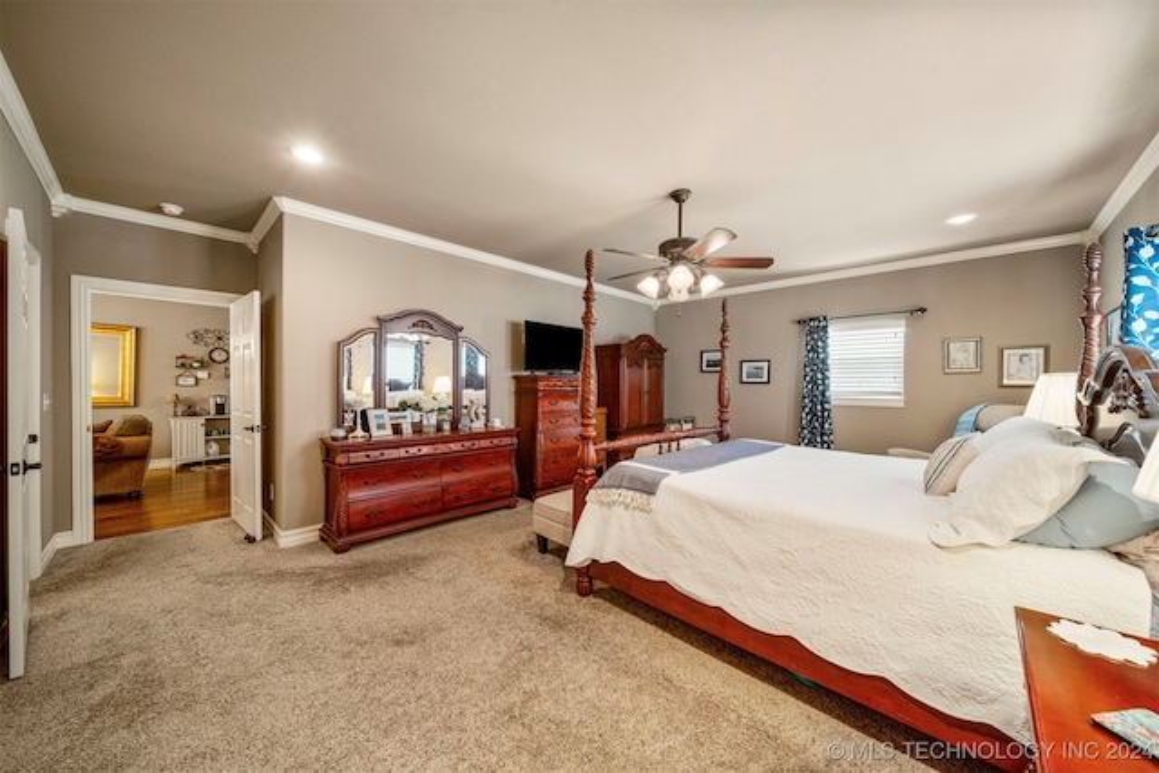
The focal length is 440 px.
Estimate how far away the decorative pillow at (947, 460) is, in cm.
203.7
